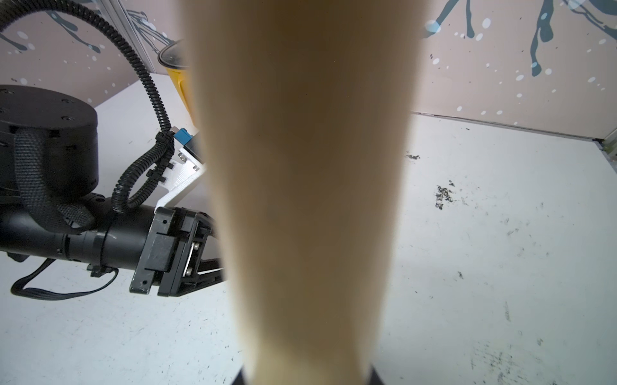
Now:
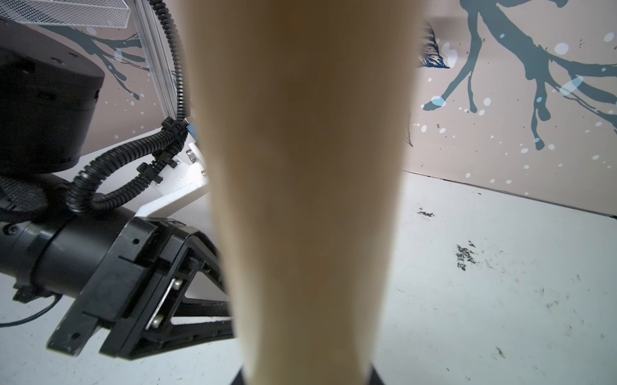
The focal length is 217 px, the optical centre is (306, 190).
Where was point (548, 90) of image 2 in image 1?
[555, 4]
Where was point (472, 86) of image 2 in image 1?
[471, 5]
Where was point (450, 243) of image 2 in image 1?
[431, 185]
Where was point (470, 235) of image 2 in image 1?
[451, 175]
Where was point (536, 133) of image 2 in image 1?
[534, 57]
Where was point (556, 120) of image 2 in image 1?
[558, 40]
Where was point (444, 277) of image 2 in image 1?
[422, 217]
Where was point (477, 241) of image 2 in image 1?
[457, 180]
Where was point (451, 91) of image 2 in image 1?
[447, 13]
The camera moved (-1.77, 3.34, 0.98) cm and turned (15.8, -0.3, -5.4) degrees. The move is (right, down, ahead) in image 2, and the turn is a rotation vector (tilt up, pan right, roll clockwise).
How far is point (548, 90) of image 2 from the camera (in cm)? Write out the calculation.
Same point in image 1: (555, 4)
Lens distortion: small, but non-square pixels can throw off triangulation
Depth: about 39.7 cm
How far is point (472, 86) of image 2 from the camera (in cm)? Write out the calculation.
Same point in image 1: (471, 5)
Lens distortion: small, but non-square pixels can throw off triangulation
Depth: about 43.8 cm
